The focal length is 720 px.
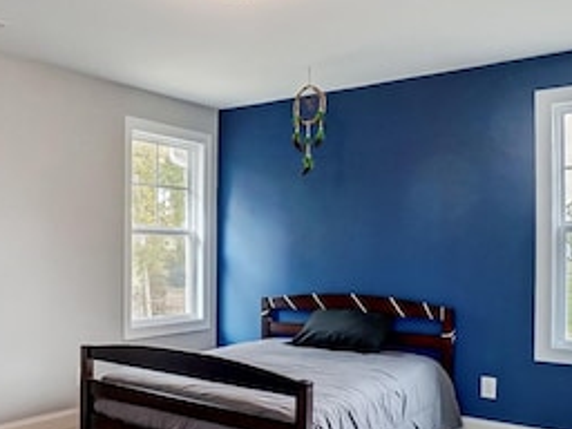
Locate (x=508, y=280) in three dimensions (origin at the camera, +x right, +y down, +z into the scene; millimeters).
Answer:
(1345, 420, 4844)

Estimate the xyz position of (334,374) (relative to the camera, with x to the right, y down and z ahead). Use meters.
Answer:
(0.25, 0.90, 4.13)

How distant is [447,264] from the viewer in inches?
199

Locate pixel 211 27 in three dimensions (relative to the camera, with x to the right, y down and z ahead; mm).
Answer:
(-422, -1014, 3931)

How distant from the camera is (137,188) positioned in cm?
534

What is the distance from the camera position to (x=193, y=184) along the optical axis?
5.93 metres

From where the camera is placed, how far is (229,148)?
6086 mm

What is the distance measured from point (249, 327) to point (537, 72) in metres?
2.77

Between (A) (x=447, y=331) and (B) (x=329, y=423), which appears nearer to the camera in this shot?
(B) (x=329, y=423)

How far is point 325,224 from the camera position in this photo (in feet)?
18.3

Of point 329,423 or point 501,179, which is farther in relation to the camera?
point 501,179

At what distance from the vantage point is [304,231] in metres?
5.67

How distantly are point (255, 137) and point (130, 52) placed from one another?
1.82 metres

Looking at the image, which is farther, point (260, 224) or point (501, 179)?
point (260, 224)

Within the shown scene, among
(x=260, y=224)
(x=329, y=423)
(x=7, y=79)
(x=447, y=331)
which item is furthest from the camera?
(x=260, y=224)

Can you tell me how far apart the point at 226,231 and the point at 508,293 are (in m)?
2.25

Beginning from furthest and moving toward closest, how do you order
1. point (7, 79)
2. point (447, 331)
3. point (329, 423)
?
point (447, 331), point (7, 79), point (329, 423)

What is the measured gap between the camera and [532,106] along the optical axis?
481 centimetres

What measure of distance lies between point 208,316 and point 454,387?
202 centimetres

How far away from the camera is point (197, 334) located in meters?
5.85

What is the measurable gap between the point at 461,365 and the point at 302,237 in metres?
1.47

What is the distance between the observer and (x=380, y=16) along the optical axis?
3.85 metres

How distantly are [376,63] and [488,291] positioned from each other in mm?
1619
